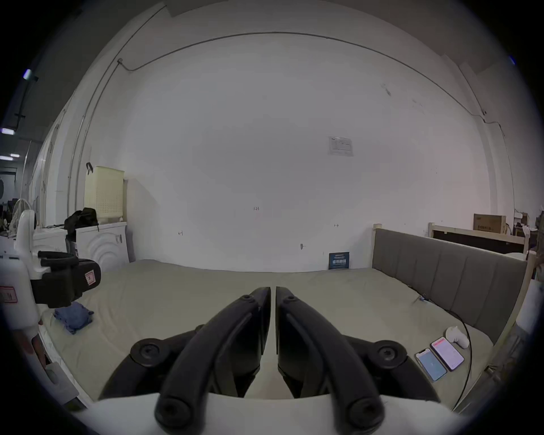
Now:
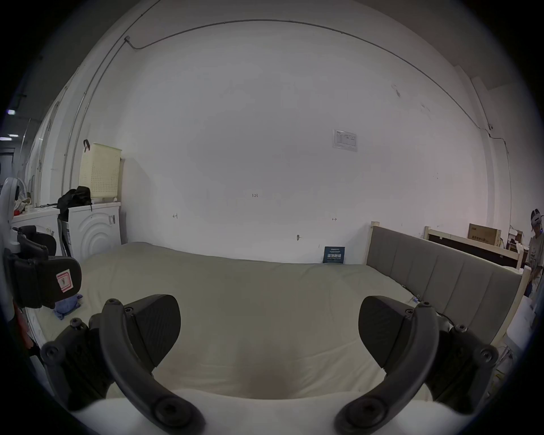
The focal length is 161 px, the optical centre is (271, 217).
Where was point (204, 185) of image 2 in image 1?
[207, 202]
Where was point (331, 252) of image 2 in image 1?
[335, 258]
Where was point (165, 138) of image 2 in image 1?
[166, 157]
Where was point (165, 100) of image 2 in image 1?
[162, 120]
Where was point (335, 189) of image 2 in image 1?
[335, 196]
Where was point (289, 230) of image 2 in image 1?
[292, 239]
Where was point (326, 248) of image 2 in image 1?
[331, 255]
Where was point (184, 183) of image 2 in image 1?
[187, 200]
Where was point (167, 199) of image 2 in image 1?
[171, 217]
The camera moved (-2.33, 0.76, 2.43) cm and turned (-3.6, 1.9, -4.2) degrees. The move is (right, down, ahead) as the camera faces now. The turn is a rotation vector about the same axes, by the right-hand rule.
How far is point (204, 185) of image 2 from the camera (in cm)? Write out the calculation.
In image 1: (207, 202)
Lens distortion: small
With the camera's turn undone = (207, 202) rotated by (3.6, -1.9, 4.2) degrees = (202, 186)
Parallax in x = 202 - 204 = -2 px, too small to triangulate
Depth by eye ≈ 111.3 cm
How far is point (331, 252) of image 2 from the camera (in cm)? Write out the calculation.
In image 1: (335, 258)
Lens distortion: small
With the camera's turn undone = (335, 258) rotated by (3.6, -1.9, 4.2) degrees = (325, 251)
Parallax in x = 325 - 331 = -6 px, too small to triangulate
Depth by eye ≈ 118.0 cm
